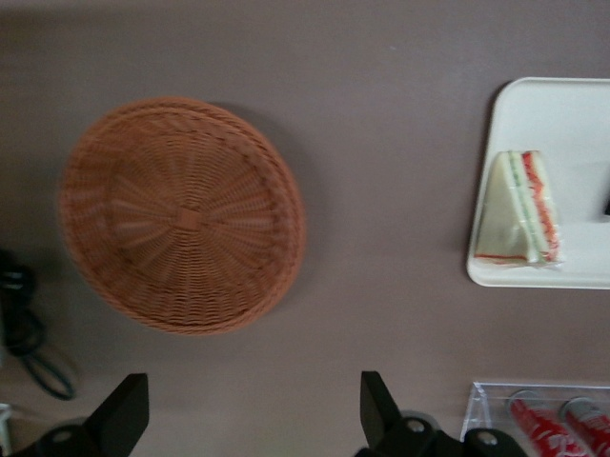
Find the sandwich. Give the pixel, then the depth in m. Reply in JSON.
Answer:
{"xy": [523, 208], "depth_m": 0.399}

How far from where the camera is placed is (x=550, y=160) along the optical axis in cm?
45.5

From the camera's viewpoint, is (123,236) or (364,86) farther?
(123,236)

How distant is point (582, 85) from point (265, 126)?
373mm

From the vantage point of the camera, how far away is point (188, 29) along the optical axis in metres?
0.415

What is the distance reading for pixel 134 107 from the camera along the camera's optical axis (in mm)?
391

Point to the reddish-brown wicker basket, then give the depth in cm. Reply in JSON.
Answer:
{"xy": [182, 214], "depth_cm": 46.9}

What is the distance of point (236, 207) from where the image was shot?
464 mm

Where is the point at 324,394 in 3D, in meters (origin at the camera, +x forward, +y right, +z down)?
(0.577, 0.026, 0.253)

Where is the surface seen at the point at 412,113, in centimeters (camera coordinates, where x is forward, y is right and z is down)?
(44.1, 12.5, -14.3)

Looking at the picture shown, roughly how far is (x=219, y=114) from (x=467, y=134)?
293 millimetres

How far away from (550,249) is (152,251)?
466mm

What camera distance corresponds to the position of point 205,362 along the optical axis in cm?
56.0

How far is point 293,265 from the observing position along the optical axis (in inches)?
17.49

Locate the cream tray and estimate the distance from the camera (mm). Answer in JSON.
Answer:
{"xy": [572, 113], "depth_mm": 436}

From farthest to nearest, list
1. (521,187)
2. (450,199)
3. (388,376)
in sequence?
(388,376), (450,199), (521,187)

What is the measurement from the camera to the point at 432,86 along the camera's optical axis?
0.430m

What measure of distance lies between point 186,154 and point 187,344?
0.283m

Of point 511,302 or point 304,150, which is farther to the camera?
point 511,302

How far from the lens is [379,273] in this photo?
50.8cm
